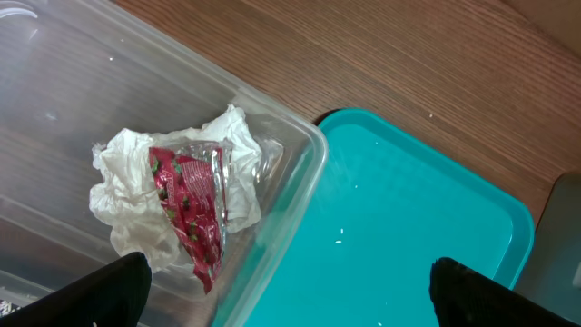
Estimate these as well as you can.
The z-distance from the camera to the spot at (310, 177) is 209 millimeters.
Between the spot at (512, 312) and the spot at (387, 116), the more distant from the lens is the spot at (387, 116).
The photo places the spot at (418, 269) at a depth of 341 millimeters.
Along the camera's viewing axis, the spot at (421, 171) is 337 millimeters out.
